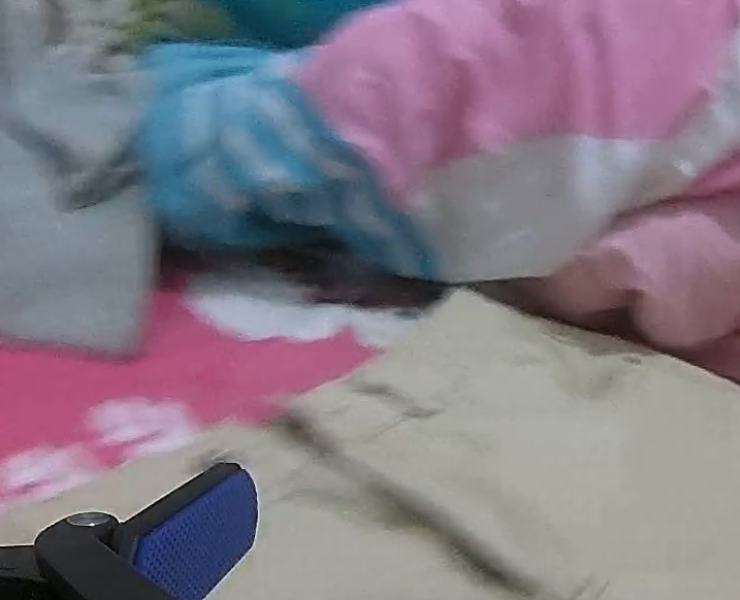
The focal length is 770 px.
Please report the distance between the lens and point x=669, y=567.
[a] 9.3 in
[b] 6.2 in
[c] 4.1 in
[a] 9.3 in
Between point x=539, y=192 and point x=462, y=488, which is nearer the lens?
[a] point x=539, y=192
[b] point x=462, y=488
[b] point x=462, y=488
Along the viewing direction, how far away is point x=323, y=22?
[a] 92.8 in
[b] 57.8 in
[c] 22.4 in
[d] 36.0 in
[c] 22.4 in
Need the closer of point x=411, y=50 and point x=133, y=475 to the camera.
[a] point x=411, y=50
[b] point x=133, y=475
[b] point x=133, y=475
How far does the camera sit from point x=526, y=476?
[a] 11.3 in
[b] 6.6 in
[a] 11.3 in
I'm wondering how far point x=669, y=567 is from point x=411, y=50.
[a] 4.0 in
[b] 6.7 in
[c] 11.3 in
[c] 11.3 in
